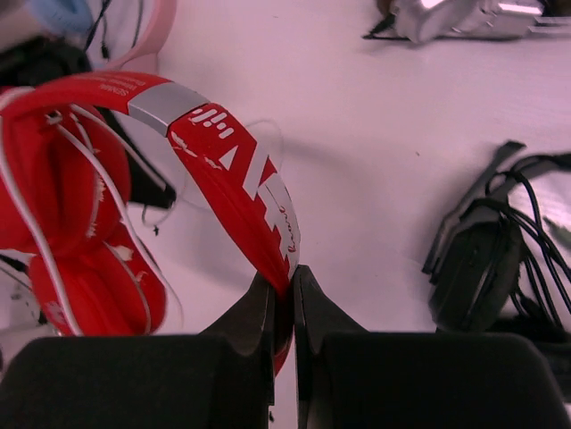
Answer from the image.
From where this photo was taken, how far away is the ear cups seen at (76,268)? roughly 7.2 inches
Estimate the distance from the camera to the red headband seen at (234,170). roughly 3.9 inches
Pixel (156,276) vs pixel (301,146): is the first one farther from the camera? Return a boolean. false
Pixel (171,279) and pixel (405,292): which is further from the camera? pixel (171,279)
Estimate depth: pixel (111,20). roughly 17.7 inches
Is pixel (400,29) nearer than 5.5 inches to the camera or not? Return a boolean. false
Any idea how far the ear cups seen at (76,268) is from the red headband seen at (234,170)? roughly 5.3 inches
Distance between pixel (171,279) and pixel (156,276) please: roughly 9.2 inches
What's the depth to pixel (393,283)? roughly 12.6 inches
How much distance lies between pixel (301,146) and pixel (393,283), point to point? roughly 6.3 inches
